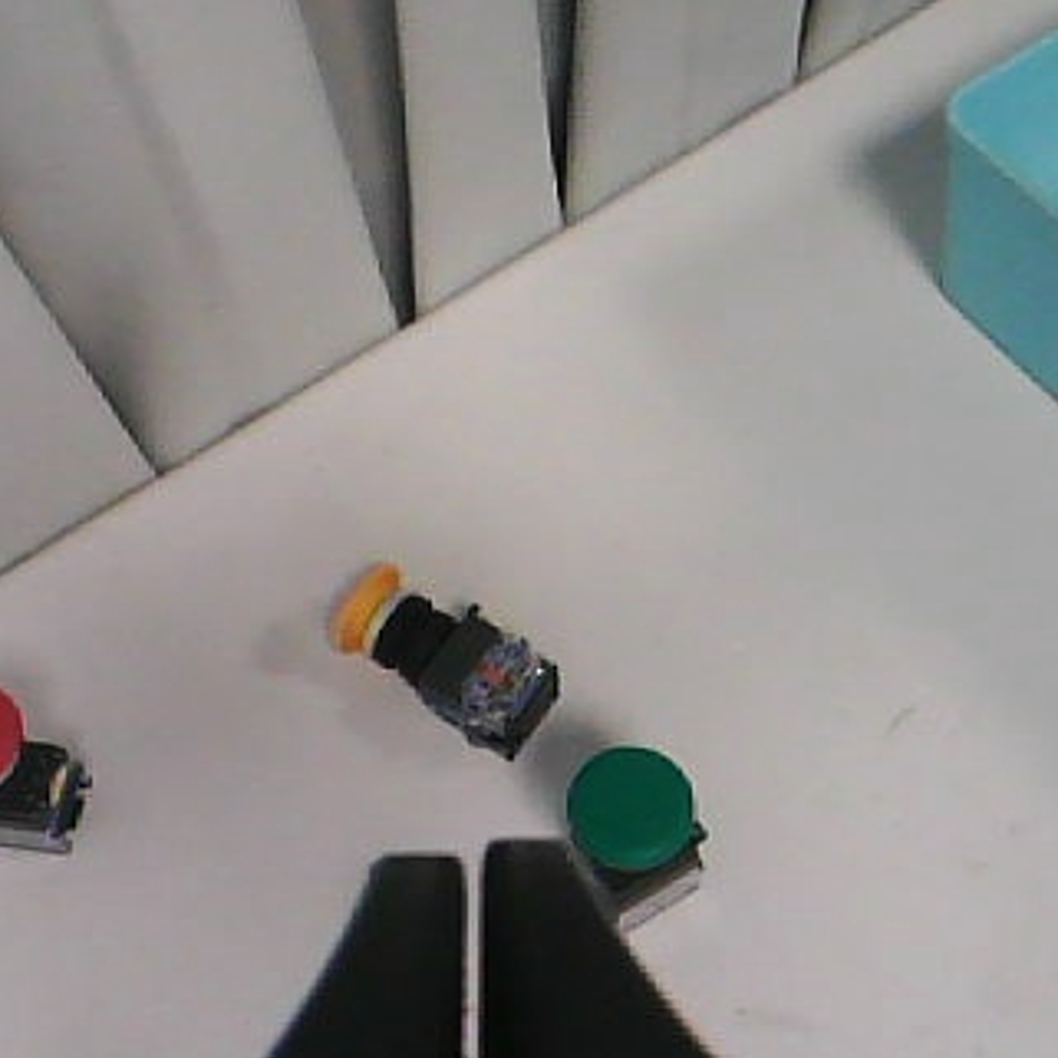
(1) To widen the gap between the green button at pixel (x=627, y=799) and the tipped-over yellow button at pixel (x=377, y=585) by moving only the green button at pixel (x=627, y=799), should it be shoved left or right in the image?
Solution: right
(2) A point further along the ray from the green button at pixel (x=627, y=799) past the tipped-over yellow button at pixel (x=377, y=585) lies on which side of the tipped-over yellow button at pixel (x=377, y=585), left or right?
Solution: left
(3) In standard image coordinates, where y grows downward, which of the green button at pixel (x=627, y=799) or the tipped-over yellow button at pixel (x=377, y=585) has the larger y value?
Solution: the green button
